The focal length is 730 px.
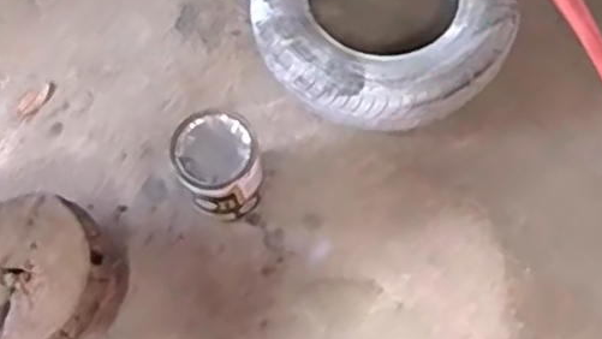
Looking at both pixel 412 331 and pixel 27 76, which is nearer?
pixel 412 331

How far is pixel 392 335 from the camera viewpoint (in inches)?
55.83

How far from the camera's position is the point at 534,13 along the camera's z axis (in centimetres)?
153.4

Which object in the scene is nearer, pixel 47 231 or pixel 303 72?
pixel 47 231

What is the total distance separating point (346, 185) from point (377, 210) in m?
0.083

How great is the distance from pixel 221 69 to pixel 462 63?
532 millimetres

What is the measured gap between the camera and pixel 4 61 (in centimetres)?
165.6

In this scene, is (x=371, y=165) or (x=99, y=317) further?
(x=371, y=165)

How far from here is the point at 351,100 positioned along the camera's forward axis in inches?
57.04

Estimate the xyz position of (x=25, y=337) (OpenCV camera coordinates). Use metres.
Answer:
(-0.452, 0.274, 1.213)

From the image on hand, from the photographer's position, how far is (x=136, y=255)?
1479mm

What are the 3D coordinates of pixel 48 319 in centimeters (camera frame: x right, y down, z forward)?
(-41.7, 24.6, 122.0)

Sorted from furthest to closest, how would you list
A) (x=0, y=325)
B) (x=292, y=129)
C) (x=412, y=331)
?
(x=292, y=129) → (x=412, y=331) → (x=0, y=325)

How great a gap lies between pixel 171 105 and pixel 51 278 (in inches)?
20.19

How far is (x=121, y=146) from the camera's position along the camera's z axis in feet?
5.139

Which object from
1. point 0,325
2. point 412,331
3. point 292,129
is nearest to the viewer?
point 0,325

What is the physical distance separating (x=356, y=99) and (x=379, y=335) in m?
0.460

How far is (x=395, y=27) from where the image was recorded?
166.1cm

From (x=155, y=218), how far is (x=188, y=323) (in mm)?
229

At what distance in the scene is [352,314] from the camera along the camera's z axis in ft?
4.698

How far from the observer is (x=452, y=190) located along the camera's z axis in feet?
5.010

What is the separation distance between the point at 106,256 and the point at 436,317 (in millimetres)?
634

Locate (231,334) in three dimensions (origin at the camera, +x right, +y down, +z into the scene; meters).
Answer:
(-0.134, 0.316, 1.419)
